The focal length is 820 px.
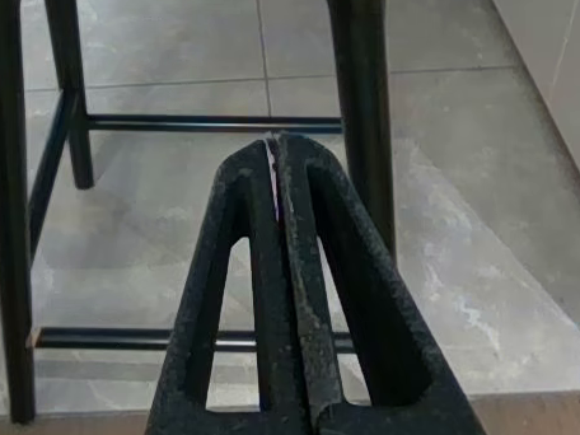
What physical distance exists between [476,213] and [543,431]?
1.062 feet

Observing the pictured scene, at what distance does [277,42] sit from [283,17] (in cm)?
8.5

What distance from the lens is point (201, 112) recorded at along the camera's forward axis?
1.278 meters

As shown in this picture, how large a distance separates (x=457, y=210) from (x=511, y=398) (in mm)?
291

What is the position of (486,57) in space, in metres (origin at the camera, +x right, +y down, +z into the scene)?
(0.318, -0.261, 1.371)

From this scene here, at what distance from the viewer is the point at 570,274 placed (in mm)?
1043

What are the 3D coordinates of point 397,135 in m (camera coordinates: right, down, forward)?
(0.157, -0.122, 1.236)

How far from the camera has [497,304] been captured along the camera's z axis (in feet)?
3.318

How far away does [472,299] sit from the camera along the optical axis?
1.018 meters

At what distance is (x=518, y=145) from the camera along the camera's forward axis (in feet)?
3.989

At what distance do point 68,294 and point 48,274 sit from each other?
4.6 centimetres

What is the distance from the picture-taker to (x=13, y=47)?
61.3 centimetres

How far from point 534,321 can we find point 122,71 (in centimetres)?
76.2

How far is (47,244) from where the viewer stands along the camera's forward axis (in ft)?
3.527

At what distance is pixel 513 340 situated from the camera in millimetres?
974

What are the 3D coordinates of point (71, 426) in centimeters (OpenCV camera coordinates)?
(-23.9, 22.9, 88.8)

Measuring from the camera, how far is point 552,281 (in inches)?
40.80

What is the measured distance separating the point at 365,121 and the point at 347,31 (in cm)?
7.8
